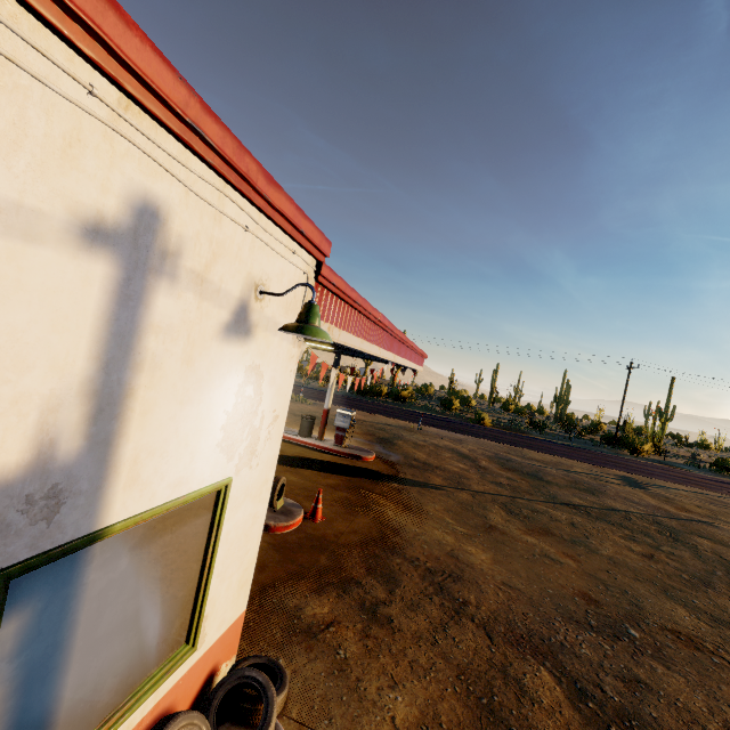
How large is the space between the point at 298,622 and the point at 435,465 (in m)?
11.3

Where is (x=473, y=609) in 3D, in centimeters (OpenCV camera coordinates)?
(188, 423, 631)

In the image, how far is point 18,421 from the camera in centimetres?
159

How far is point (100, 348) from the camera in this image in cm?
188

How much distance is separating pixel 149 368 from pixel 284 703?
4104 millimetres

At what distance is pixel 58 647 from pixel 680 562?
13.8 m

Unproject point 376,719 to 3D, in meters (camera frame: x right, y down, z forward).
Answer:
(0.13, 3.86, 3.98)

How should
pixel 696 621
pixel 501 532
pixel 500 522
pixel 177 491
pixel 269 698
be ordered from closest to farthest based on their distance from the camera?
pixel 177 491 → pixel 269 698 → pixel 696 621 → pixel 501 532 → pixel 500 522

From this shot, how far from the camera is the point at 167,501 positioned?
8.45 feet

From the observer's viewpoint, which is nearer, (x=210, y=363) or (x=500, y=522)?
(x=210, y=363)

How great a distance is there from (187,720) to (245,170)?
171 inches

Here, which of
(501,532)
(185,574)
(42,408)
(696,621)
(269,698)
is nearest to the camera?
(42,408)

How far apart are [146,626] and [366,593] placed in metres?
4.26

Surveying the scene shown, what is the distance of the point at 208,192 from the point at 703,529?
18559 mm

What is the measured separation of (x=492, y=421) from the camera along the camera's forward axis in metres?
34.7

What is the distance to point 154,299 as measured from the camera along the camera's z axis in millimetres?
2133

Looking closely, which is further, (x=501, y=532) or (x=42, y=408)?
(x=501, y=532)

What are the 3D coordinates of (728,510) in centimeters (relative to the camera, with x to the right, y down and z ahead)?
(1712, 685, 1720)

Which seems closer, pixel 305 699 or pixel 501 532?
pixel 305 699

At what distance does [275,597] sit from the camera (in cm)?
565

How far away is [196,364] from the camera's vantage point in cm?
258

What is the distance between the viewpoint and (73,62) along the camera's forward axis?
152 cm

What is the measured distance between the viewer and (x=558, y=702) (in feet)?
15.5
